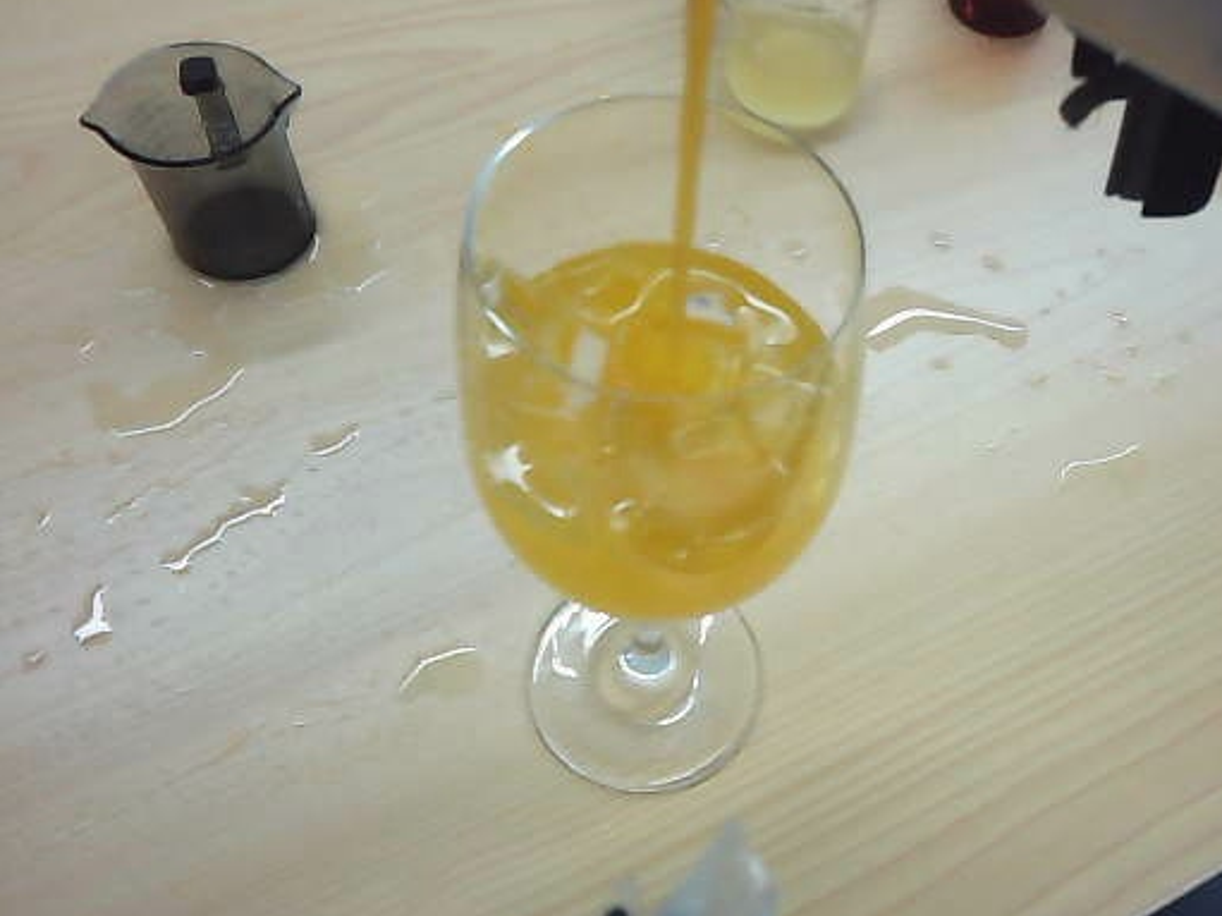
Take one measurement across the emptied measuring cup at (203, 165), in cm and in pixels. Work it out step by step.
True size ≈ 6.1 cm
Opposite edges: (153, 203), (298, 97)
Size in pixels = √((298 - 153)² + (203 - 97)²) = 180 px
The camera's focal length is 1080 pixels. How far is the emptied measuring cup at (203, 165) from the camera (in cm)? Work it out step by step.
Depth = focal length · true size / size in pixels = 1080 · 6.1 / 180 = 36.6 cm
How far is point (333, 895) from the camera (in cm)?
30.6
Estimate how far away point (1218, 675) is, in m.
0.36
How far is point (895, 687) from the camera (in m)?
0.35
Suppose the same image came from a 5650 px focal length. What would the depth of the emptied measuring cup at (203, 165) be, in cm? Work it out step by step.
Depth = focal length · true size / size in pixels = 5650 · 6.1 / 180 = 191.5 cm
